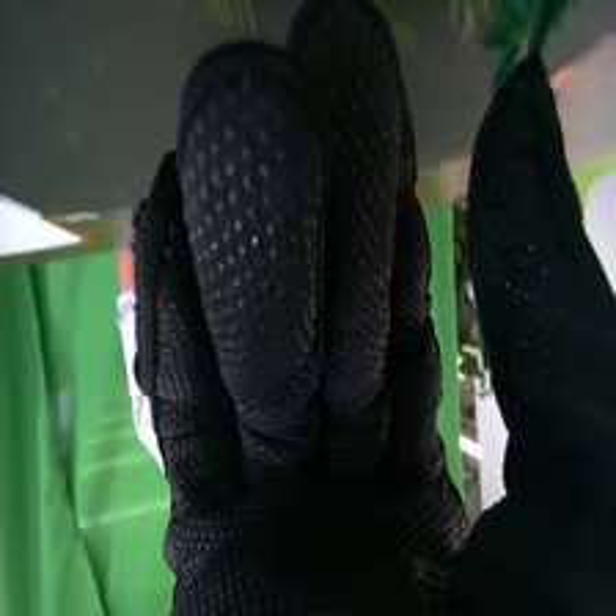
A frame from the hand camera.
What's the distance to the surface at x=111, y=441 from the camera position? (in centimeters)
roughly 122.4 centimeters
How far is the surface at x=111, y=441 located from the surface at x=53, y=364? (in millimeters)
roughly 267 millimeters
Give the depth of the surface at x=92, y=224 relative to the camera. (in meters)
roughly 0.304 meters
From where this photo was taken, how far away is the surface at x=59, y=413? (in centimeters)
roughly 118.8 centimeters
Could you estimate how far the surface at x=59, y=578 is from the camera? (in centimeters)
roughly 118.7 centimeters
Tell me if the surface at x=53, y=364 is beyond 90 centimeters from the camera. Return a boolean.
true
